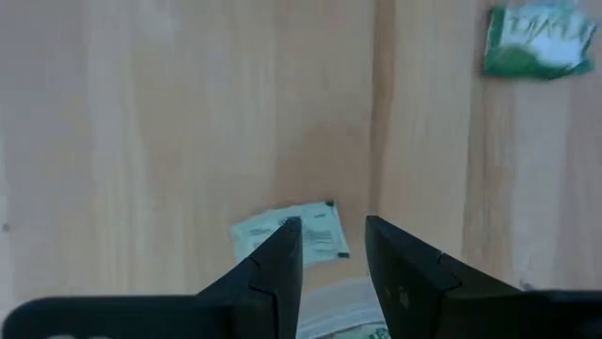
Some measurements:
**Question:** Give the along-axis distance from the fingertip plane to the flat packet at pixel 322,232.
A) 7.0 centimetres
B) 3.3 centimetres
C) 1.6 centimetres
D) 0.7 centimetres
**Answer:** B)

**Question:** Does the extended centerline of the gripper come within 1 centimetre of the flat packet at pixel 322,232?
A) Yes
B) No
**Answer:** B)

